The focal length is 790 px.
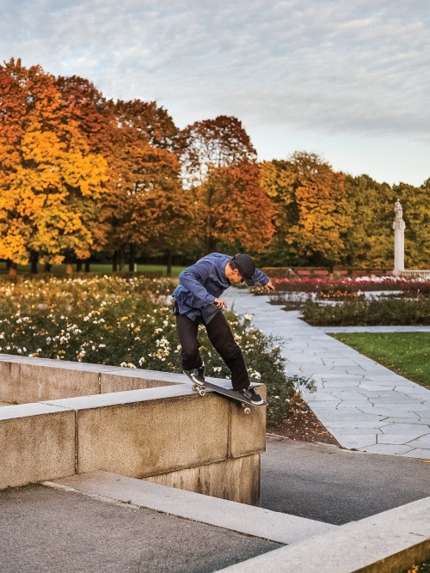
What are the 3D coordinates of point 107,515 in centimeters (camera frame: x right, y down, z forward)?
(-62, 132, 455)

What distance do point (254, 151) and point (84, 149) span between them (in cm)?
1612

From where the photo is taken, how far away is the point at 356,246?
204 ft

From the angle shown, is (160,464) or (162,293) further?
(162,293)

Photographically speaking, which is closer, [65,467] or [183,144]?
[65,467]

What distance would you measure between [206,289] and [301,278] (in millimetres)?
32914

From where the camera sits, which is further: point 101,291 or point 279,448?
point 101,291

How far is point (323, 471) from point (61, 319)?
697cm

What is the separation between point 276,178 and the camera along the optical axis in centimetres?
6103

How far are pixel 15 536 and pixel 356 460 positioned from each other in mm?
4296

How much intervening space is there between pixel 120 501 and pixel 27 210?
97.8 ft

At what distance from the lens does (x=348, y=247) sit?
61625mm

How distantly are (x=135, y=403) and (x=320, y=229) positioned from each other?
2140 inches

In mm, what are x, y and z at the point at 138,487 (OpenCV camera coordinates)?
(-508, 1329, 5219)

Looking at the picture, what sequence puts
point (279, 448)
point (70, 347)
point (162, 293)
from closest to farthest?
point (279, 448)
point (70, 347)
point (162, 293)

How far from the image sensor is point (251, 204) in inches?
1912

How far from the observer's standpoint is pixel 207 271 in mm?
6328

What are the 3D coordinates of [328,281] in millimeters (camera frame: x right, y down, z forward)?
(5182, -236, 36219)

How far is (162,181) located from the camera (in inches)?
1694

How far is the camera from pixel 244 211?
48594mm

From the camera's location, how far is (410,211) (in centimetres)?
6812

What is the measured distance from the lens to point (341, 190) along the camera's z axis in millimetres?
61312

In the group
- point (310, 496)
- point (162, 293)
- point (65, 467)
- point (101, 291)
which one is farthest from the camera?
point (162, 293)
